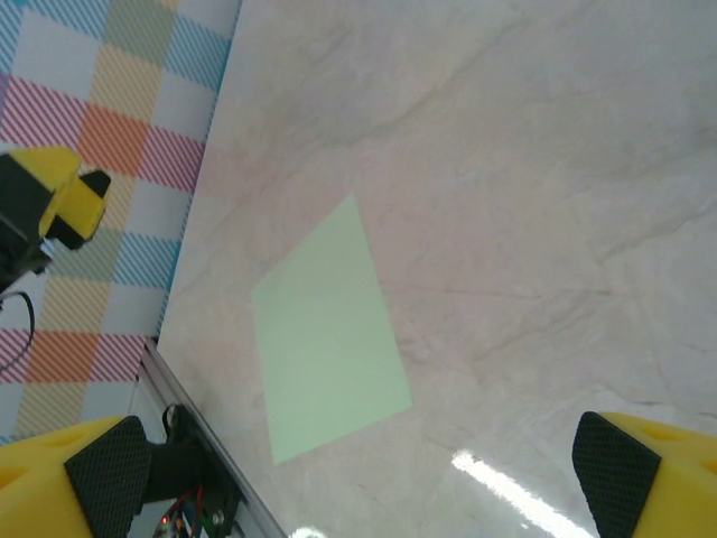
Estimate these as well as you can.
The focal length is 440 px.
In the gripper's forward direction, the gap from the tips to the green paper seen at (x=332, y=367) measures 234 millimetres.
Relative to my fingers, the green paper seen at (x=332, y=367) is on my left.
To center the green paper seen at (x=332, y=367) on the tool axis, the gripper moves 21 millimetres to the left and 168 millimetres down.
